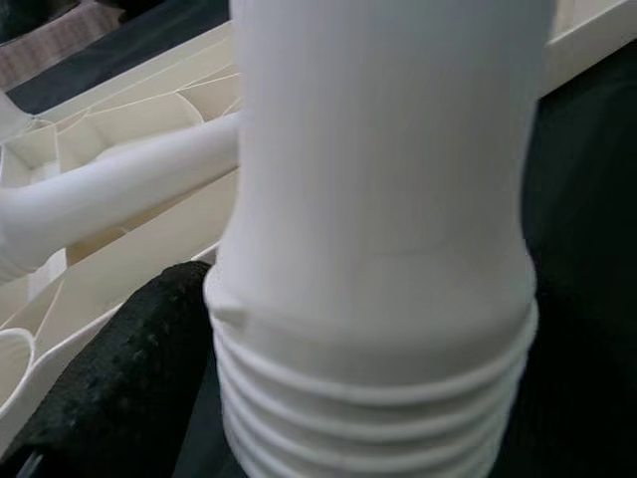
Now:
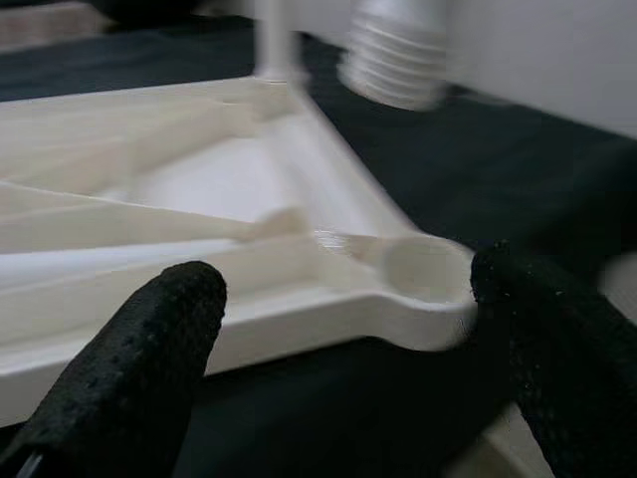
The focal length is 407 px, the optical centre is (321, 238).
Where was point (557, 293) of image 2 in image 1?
on the gripper
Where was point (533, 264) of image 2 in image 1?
on the gripper
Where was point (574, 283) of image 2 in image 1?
on the gripper
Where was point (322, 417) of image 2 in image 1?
out of view
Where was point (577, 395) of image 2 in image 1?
on the gripper
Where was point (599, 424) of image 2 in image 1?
on the gripper
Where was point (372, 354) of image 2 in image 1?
out of view
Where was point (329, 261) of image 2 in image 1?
out of view
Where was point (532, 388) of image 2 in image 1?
on the gripper
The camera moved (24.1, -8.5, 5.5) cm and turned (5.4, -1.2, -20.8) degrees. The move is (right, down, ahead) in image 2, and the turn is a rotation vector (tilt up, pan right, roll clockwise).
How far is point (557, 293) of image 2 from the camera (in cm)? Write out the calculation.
In image 1: it moves with the camera, so can't triangulate
Estimated depth ≈ 7.2 cm
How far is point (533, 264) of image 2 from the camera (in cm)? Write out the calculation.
In image 1: it moves with the camera, so can't triangulate
Estimated depth ≈ 8.2 cm
